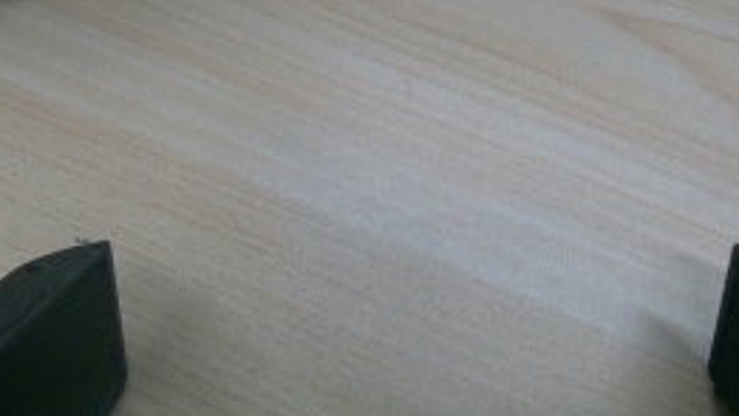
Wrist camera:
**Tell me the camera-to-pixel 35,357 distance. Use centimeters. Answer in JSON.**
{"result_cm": 6.5}

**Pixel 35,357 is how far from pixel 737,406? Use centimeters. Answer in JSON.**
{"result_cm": 9.6}

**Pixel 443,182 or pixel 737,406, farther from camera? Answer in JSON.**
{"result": "pixel 443,182"}

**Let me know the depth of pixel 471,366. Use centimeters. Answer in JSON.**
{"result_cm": 10.0}

